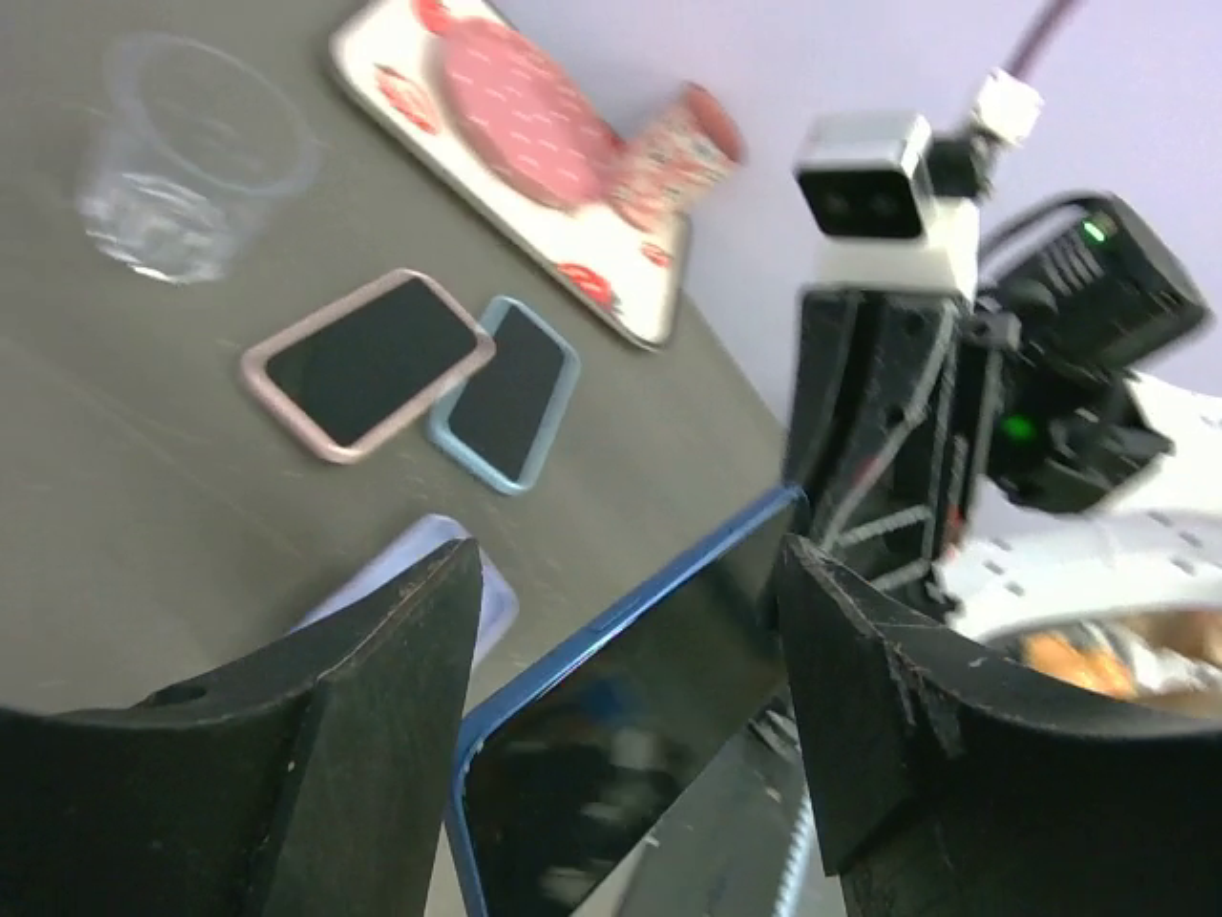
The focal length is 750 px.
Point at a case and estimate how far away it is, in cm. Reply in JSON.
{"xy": [440, 421], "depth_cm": 45.9}
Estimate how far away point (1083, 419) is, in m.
0.34
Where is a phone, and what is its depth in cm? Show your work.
Position in the image: (346, 377)
Edges: (329, 306), (411, 421)
Apparent span = √((411 − 329)² + (421 − 306)²) = 141 px
Real span ≈ 8.3 cm
Depth = focal length × real span / apparent span = 750 × 8.3 / 141 = 44.1 cm
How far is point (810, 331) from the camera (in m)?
0.28
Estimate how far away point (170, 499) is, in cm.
34.0
